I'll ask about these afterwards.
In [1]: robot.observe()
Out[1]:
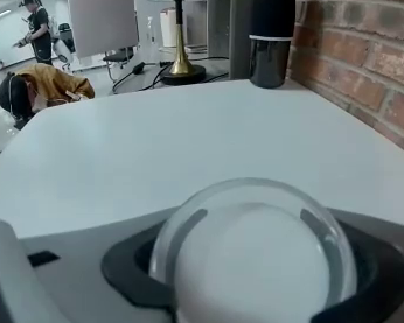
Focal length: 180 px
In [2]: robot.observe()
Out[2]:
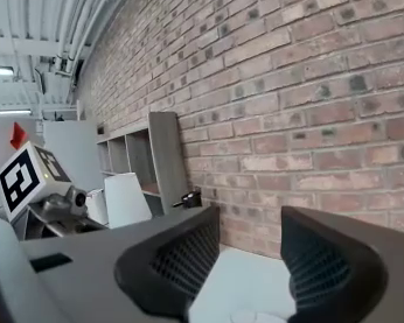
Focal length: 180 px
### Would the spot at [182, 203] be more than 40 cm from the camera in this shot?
yes

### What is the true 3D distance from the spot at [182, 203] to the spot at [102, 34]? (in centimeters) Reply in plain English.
Looks like 214.3 cm.

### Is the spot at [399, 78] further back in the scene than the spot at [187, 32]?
no

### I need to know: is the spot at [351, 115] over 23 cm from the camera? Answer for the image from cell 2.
yes

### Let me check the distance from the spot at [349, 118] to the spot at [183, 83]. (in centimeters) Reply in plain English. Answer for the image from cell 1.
Somewhere around 38.4 cm.

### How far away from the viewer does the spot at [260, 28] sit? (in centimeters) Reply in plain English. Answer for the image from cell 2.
About 41.0 cm from the camera.

